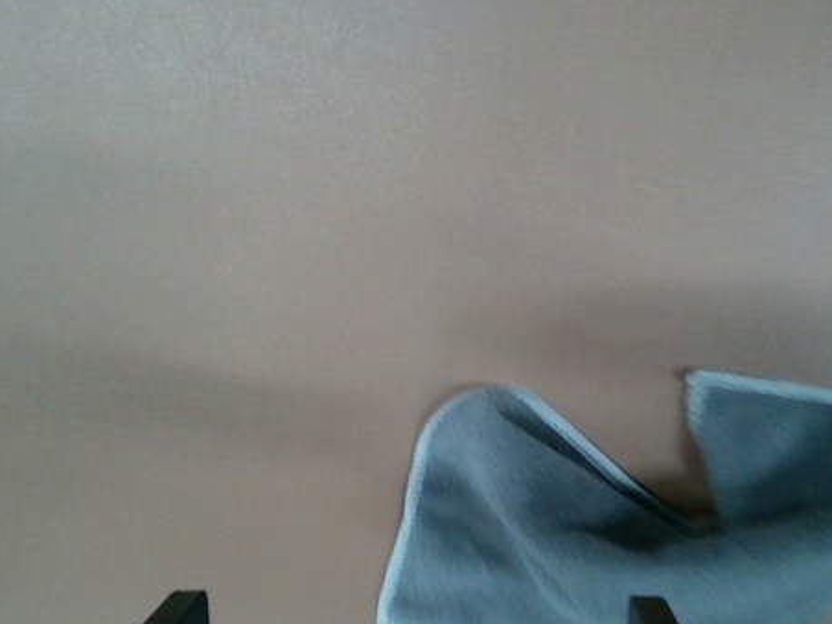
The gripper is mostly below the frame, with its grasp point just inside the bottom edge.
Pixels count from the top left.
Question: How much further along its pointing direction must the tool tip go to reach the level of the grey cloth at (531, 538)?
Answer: About 11.7 cm.

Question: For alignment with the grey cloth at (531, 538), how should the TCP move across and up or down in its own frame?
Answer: Right by 3.5 cm, down by 2.8 cm.

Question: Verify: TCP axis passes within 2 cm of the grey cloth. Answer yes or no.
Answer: No.

